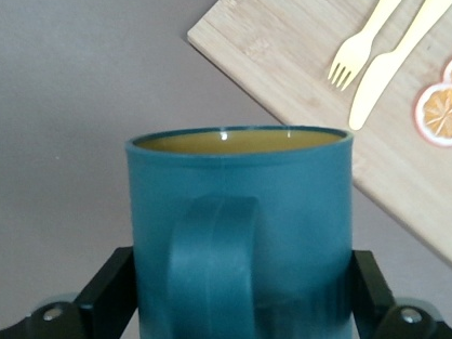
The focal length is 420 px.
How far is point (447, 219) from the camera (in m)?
0.363
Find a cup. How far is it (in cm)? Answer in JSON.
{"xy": [241, 208], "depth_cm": 10.5}
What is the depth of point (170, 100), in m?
0.358
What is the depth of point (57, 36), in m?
0.352
